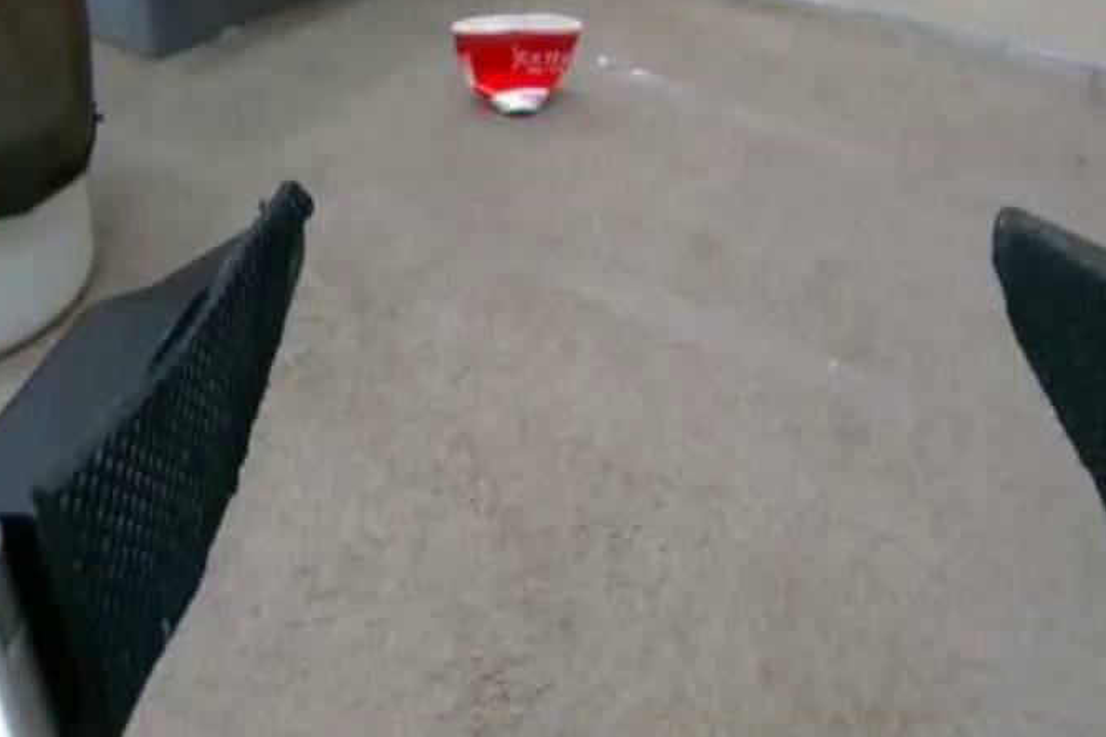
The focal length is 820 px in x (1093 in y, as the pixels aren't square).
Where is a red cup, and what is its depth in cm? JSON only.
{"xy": [515, 58], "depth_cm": 100.7}
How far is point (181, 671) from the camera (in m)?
0.450
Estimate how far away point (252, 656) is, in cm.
46.2
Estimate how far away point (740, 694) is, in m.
0.464
